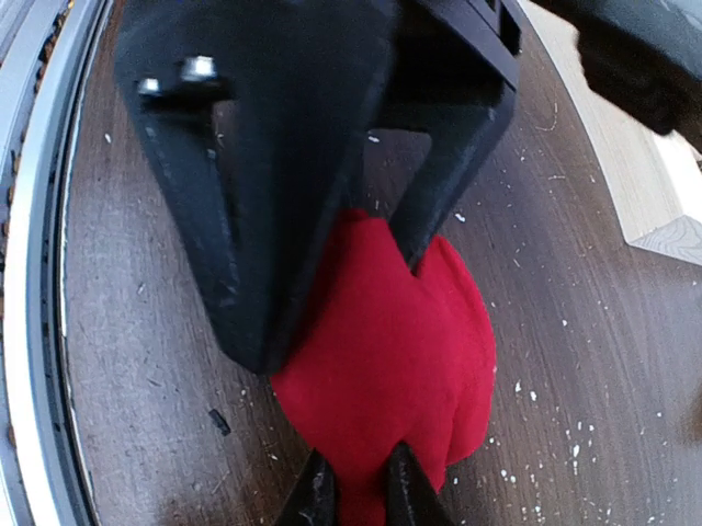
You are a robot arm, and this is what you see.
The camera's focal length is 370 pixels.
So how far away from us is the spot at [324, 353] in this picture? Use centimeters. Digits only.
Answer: 8.4
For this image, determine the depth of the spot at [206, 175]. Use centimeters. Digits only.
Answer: 7.7
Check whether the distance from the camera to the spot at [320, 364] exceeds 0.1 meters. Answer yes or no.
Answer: No
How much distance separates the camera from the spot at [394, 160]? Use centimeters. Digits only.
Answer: 15.5
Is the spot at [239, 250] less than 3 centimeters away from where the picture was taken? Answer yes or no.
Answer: No
